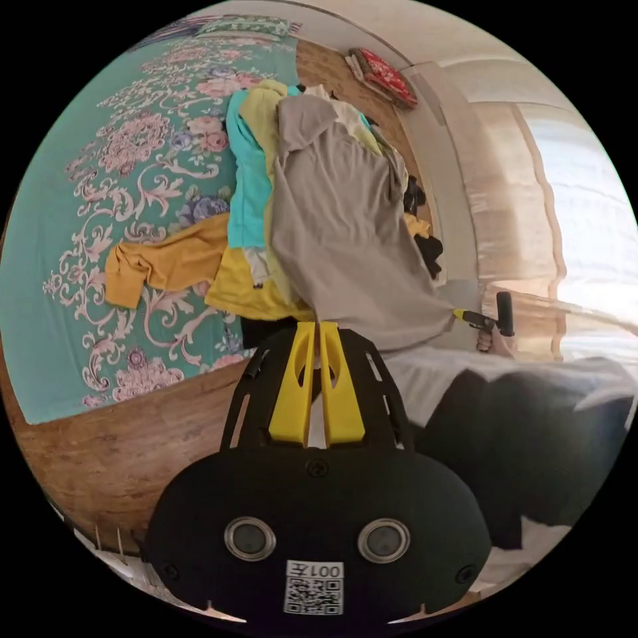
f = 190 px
(1) i need the depth for point (465, 256)
I need it in mm. A rough figure will do.
Solution: 970 millimeters
(2) Which is more close to camera, point (177, 294) or point (464, 181)?
Solution: Point (177, 294)
(3) Given point (171, 228) and point (349, 432), return the one farther from the camera.
Solution: Point (171, 228)
(4) How much more distant than point (248, 264) is point (456, 216)? I need it in mm. A rough figure will do.
Solution: 548 millimeters
(5) Let me check the distance from point (465, 256) to point (456, 216). I need it in mm. A rough figure will do.
Solution: 272 millimeters
